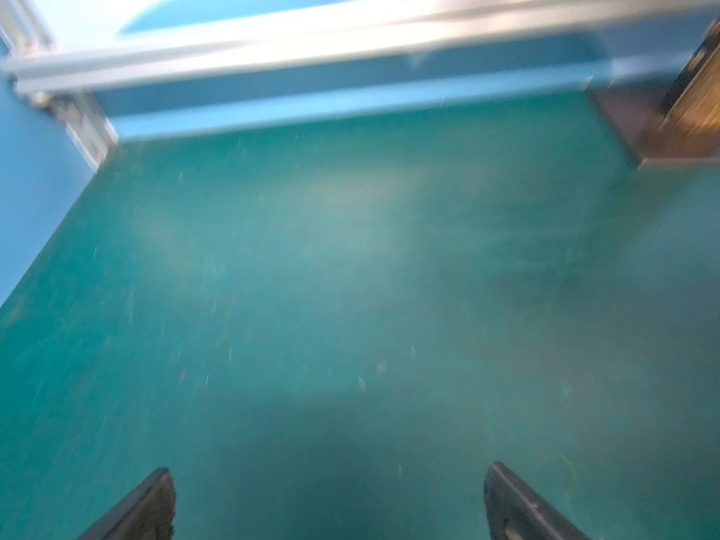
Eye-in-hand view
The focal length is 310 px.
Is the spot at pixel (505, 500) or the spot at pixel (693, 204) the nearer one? The spot at pixel (505, 500)
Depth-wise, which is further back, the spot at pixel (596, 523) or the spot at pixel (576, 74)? The spot at pixel (576, 74)
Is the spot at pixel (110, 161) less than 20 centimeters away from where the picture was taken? No
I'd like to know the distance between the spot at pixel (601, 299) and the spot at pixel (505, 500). About 17.7 centimeters
